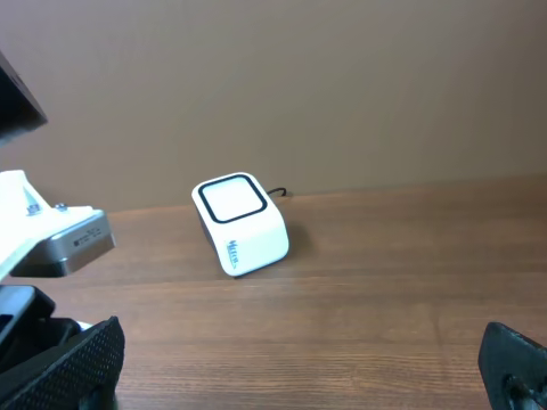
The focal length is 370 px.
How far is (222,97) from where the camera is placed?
58.8cm

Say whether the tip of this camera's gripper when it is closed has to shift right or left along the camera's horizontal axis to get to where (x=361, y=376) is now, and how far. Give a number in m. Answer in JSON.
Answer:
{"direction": "right", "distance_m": 0.065}

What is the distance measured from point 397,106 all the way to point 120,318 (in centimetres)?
47.0

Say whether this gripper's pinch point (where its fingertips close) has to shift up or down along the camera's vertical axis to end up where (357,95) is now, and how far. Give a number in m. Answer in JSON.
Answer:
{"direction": "up", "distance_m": 0.202}

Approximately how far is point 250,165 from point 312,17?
0.249m

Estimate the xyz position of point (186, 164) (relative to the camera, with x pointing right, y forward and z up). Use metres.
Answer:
(-0.149, 0.651, 0.070)

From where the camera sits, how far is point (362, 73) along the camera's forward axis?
537 mm

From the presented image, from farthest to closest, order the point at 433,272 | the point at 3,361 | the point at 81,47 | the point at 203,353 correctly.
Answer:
the point at 81,47 → the point at 433,272 → the point at 203,353 → the point at 3,361

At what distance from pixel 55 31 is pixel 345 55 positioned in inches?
17.38

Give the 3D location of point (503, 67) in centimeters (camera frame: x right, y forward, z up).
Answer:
(33.0, 50.2, 19.7)

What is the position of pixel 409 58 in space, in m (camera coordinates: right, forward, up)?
(0.197, 0.517, 0.211)

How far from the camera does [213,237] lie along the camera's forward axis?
43.6 cm

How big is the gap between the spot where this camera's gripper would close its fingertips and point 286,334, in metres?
0.273

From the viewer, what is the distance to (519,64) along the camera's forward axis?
1.632ft

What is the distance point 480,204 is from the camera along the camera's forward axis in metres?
0.511

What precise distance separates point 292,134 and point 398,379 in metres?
0.407

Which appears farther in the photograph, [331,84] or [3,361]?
[331,84]

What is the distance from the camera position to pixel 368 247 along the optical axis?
463mm

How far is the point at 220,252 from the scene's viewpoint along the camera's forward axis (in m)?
0.436

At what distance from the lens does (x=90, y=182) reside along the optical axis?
2.291ft

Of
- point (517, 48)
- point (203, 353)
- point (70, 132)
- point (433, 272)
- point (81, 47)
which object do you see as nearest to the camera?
point (203, 353)

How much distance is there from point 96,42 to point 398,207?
52.3cm

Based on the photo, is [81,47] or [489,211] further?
[81,47]

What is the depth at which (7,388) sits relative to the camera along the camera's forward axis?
0.210ft

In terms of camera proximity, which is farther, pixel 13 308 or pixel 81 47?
pixel 81 47

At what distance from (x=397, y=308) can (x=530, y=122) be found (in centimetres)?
39.3

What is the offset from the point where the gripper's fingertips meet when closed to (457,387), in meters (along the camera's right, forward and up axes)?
(0.133, 0.174, -0.105)
